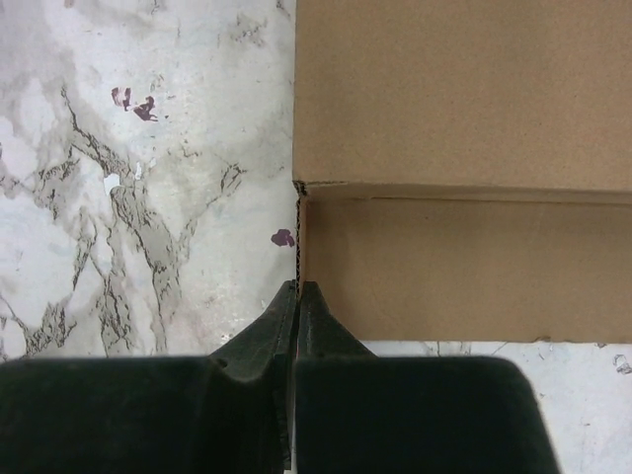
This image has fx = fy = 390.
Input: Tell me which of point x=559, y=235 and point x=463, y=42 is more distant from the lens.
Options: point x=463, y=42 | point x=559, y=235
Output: point x=559, y=235
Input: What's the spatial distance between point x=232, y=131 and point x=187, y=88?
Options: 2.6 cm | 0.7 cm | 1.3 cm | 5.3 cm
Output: 2.6 cm
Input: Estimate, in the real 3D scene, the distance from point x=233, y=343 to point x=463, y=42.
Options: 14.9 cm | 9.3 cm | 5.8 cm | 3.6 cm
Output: 9.3 cm
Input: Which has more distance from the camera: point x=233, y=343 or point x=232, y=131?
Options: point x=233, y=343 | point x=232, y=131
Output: point x=232, y=131
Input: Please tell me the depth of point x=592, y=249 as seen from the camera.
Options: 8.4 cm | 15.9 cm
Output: 15.9 cm
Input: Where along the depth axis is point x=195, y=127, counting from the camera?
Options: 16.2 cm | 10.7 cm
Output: 16.2 cm
